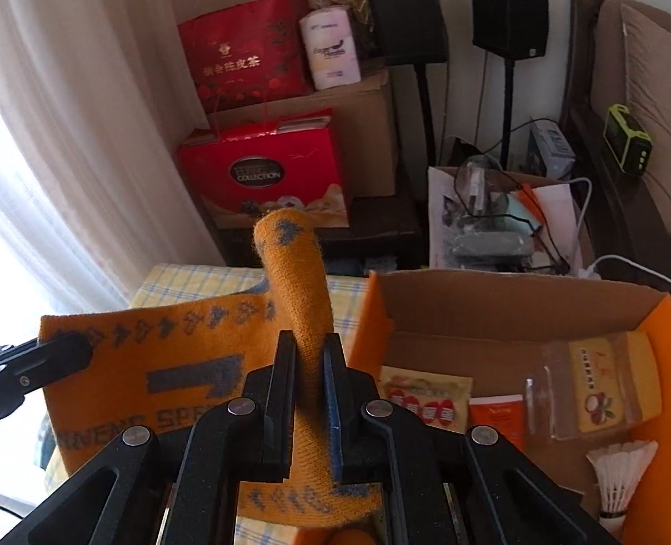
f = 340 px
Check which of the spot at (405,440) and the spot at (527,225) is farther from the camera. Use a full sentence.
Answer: Of the two, the spot at (405,440) and the spot at (527,225), the farther is the spot at (527,225).
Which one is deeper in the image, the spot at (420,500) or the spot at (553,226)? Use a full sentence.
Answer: In terms of distance to the camera, between the spot at (553,226) and the spot at (420,500) the larger belongs to the spot at (553,226).
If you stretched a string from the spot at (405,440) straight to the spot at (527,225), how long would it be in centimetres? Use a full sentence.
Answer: The spot at (405,440) and the spot at (527,225) sit about 64.0 centimetres from each other.
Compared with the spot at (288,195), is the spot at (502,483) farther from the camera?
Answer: No
